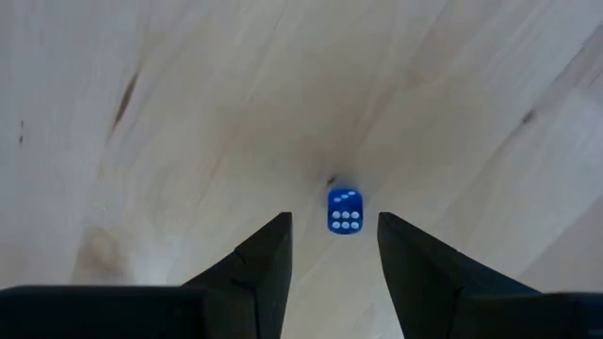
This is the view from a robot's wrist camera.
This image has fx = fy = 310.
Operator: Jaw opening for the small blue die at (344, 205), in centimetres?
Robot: about 1.4 cm
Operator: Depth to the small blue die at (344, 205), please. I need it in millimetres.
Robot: about 122 mm
